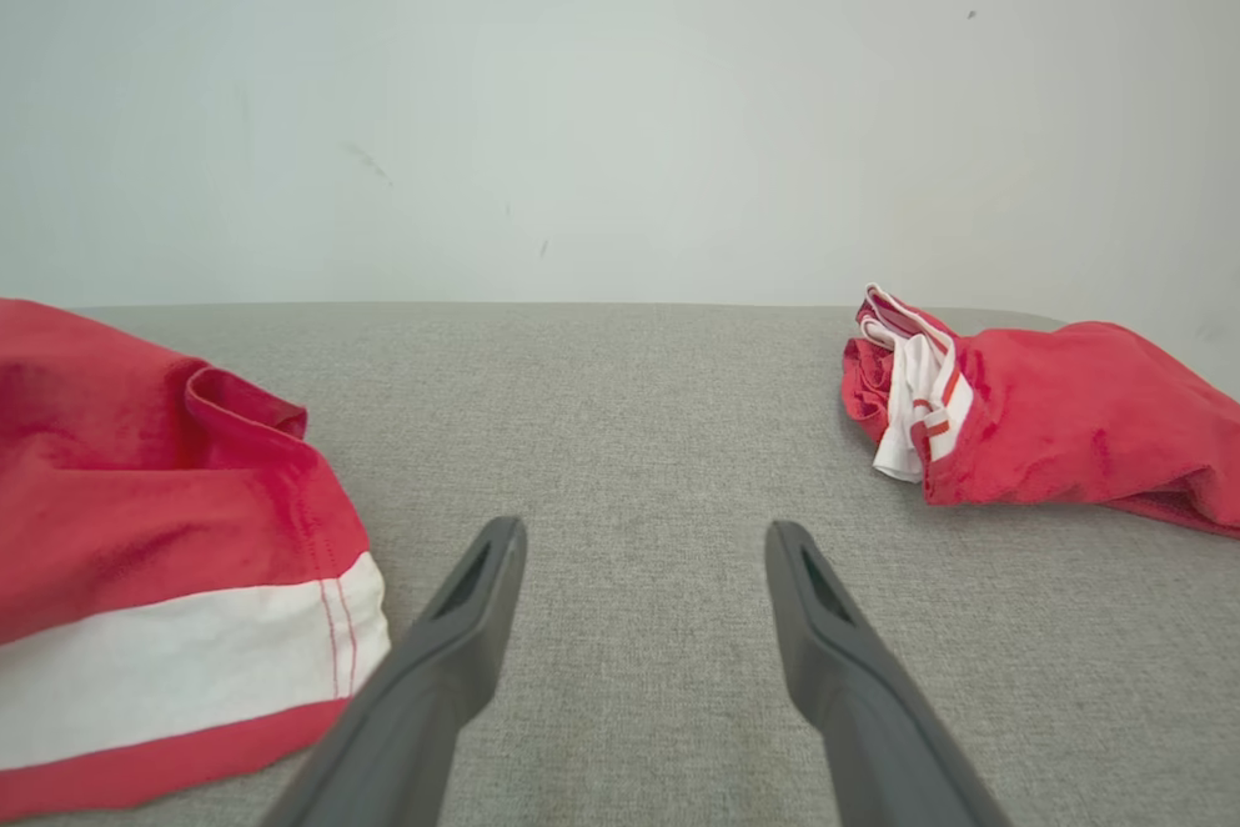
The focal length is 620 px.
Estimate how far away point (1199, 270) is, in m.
0.631
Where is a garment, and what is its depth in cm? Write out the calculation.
Pixel: (80, 500)
Opposite edges: (123, 332), (123, 807)
Apparent size = 807 − 332 = 475 px
Real size ≈ 14.1 cm
Depth = focal length × real size / apparent size = 620 × 14.1 / 475 = 18.4 cm
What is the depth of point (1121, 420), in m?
0.241
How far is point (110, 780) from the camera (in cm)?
15.8
